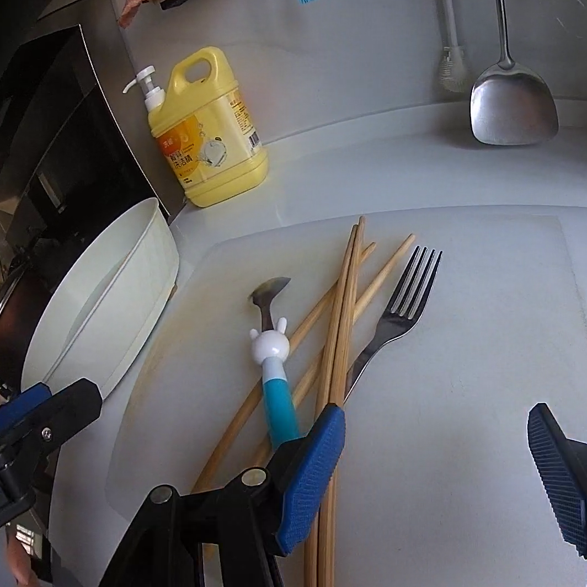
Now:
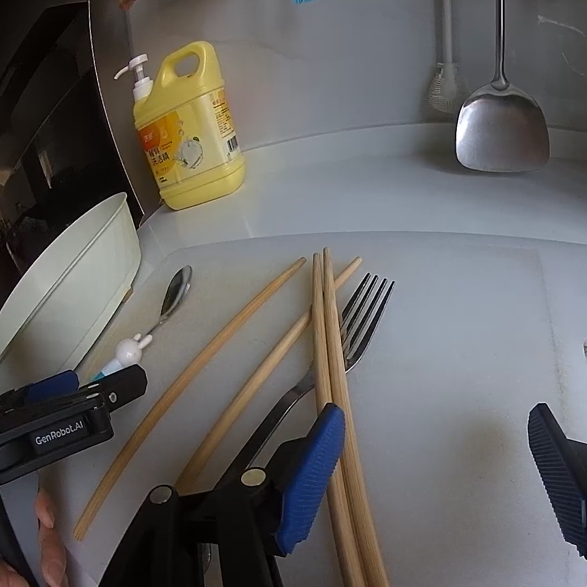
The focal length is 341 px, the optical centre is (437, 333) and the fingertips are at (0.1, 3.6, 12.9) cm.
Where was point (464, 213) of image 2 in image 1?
[487, 186]
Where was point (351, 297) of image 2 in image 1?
[406, 268]
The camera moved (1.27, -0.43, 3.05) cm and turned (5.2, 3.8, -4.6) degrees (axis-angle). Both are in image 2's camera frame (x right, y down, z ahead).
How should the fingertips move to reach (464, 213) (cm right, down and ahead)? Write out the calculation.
Match in image 1: (487, 186)
Lens distortion: too large to triangulate
Depth ≈ 26.4 cm
Right of the camera ≈ 2.2 cm
Down from the camera ≈ -9.7 cm
Offset = (right, down, depth) - fingertips = (2.2, -9.7, 26.4) - (0.1, 3.6, 12.9) = (2.1, -13.3, 13.5) cm
Between the fingers? no
